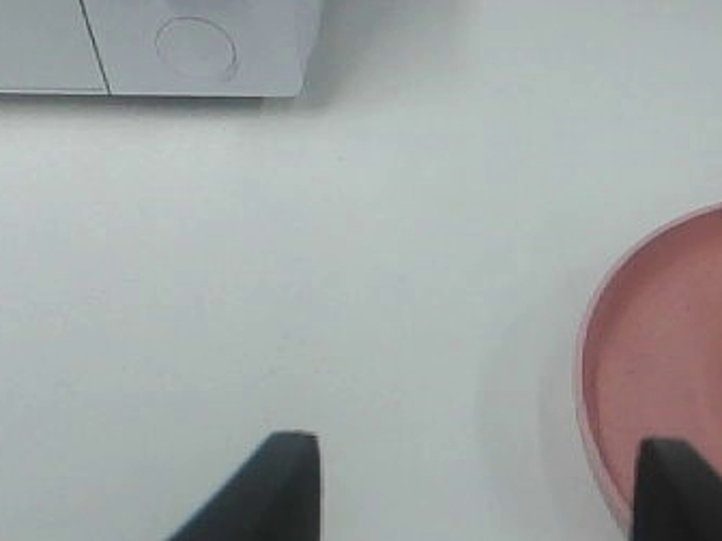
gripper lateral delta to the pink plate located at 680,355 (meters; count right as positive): +0.083
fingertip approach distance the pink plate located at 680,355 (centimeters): 27.7
